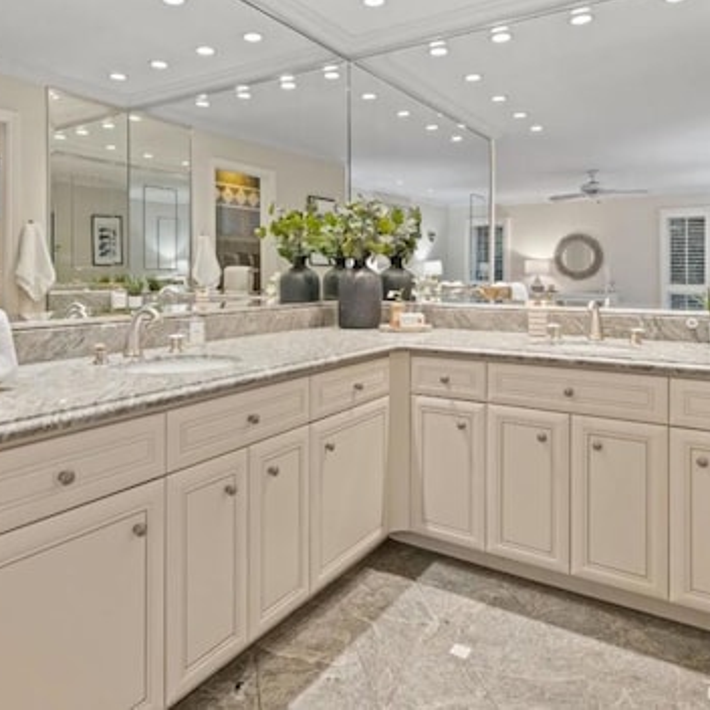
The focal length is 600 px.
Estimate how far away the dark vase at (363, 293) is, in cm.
309.6
